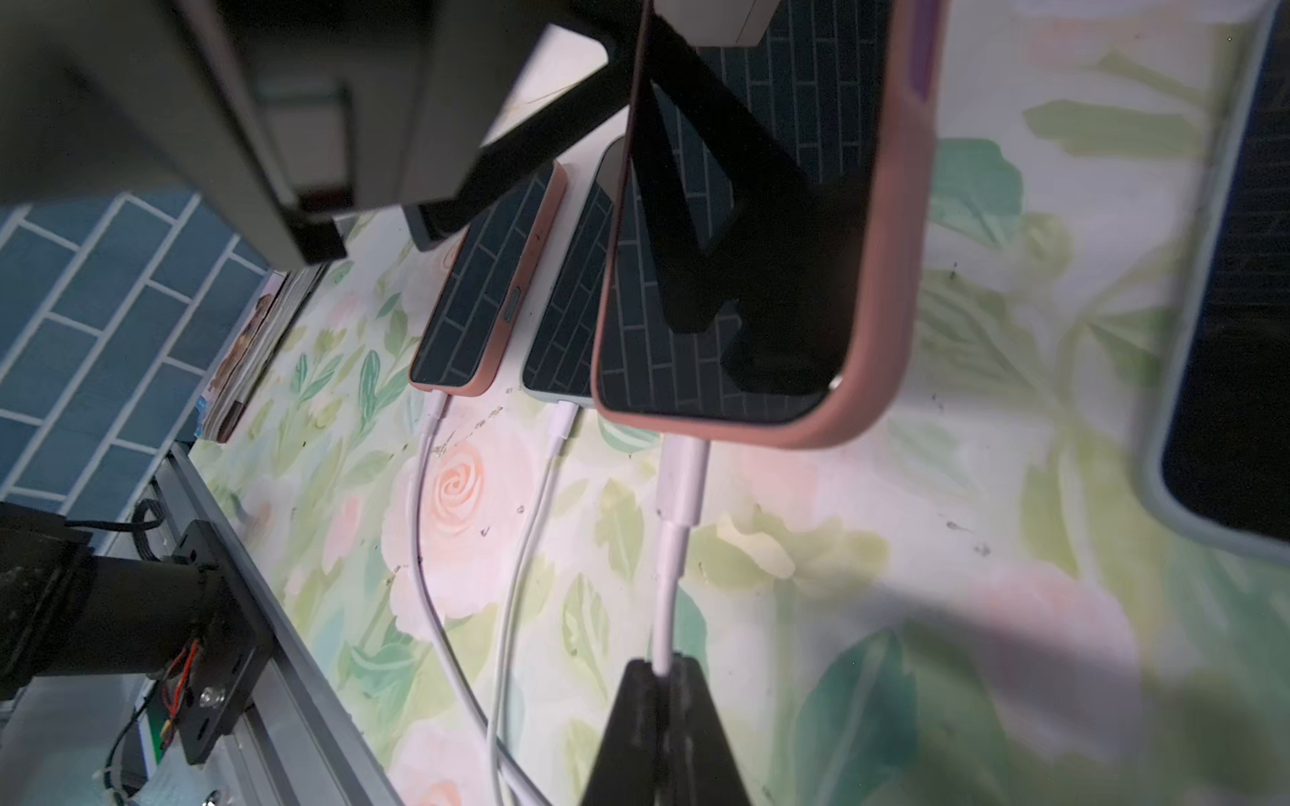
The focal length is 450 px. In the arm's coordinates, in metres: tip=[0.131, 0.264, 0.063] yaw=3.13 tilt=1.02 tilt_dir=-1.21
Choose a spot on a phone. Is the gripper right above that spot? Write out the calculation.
Phone: pixel (477, 309)
Where the gripper would land: (746, 671)
Gap right in the image ≈ -0.144 m
Gap up in the image ≈ 0.172 m
Image right, in the arm's axes = (cos(yaw), sin(yaw)) = (cos(3.13), sin(3.13)) = (-1.000, 0.012)
Image up, in the arm's axes = (-sin(yaw), cos(yaw)) = (-0.012, -1.000)
Move = gap right × image right + gap up × image up = -0.144 × (-1.000, 0.012) + 0.172 × (-0.012, -1.000) = (0.142, -0.174) m
New position = tip + move = (0.131, 0.264) + (0.142, -0.174) = (0.273, 0.090) m
Length of the move = √(0.142² + (-0.174)²) = 0.225 m
Lined up (within 0.02 m)? 0.225 ≥ 0.02, so no
